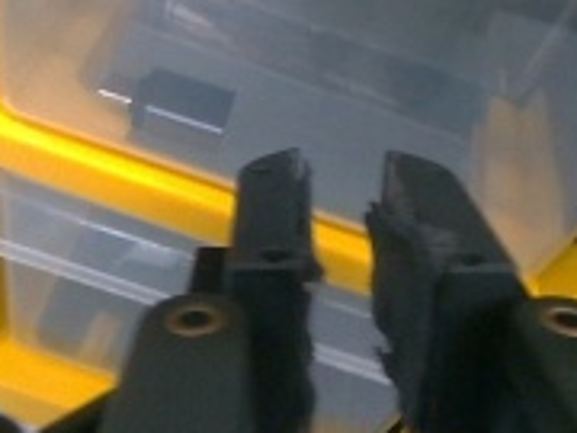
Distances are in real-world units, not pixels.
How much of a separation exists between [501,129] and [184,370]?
76 mm

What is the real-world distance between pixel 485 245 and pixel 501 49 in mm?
39

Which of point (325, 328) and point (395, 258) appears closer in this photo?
point (395, 258)

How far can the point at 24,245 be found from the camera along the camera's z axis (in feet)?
0.476

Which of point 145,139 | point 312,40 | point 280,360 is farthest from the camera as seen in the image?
point 145,139

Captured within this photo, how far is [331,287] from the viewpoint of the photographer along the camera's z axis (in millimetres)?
135

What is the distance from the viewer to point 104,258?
0.477 feet

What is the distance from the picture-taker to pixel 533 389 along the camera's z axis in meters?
0.066

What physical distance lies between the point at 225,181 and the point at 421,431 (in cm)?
6.9

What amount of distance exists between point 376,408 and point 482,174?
87 millimetres

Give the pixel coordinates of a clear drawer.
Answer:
(395, 1)

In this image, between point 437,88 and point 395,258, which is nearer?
point 395,258

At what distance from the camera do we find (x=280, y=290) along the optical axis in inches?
3.02

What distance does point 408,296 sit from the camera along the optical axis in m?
0.086

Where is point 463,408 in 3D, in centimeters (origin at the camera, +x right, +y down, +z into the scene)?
(2.0, 2.2, 8.2)

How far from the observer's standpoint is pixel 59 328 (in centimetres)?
19.2

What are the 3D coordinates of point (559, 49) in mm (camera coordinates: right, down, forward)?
(41, -25, 105)

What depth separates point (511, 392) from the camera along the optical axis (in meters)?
0.074
